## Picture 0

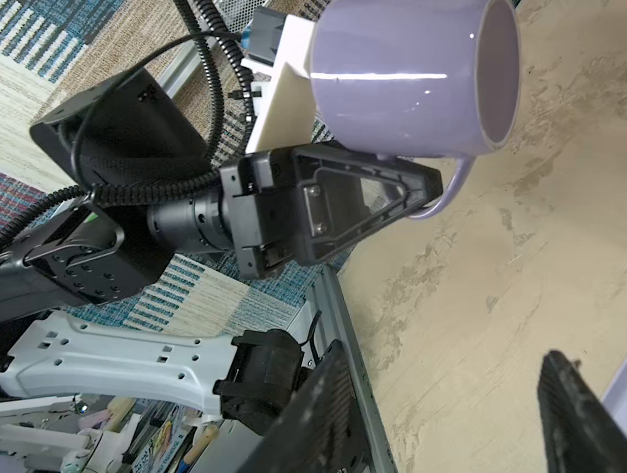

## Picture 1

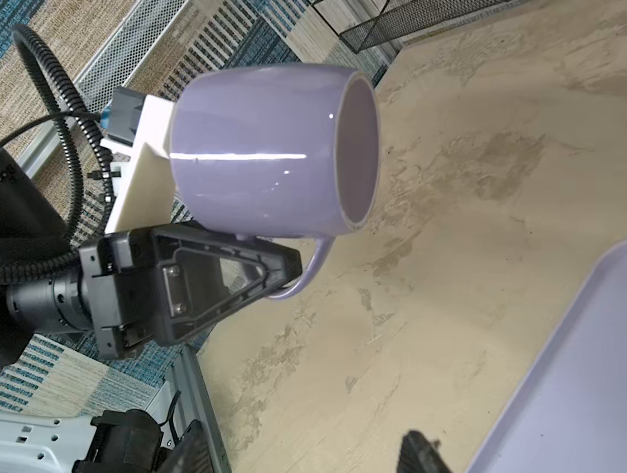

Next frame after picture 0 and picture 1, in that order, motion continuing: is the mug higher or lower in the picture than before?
lower
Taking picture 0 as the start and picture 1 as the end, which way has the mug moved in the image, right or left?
left
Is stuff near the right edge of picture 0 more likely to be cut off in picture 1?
no
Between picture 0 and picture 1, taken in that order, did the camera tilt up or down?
up
